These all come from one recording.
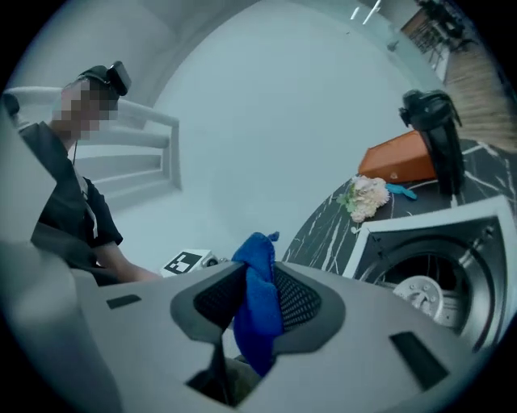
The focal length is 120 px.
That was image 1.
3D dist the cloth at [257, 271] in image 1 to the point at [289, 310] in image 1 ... 4 cm
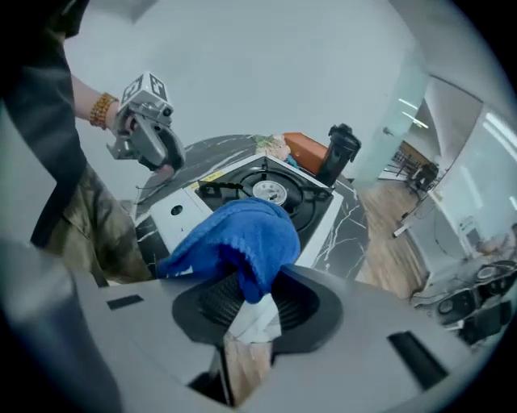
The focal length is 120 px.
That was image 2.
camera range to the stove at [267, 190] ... 25 cm
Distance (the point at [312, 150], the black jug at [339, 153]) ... 17 cm
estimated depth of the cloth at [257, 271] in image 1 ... 10 cm
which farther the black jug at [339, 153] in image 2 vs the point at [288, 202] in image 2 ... The black jug at [339, 153] in image 2
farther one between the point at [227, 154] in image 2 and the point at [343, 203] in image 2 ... The point at [227, 154] in image 2
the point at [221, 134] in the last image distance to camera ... 64 cm
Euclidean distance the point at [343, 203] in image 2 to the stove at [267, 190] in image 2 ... 30 cm
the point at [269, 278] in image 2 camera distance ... 9 cm
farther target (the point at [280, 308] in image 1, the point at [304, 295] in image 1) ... The point at [280, 308] in image 1
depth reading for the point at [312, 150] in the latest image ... 45 cm
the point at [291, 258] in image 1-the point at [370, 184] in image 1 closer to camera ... The point at [370, 184] in image 1
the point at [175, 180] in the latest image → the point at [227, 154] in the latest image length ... 23 cm
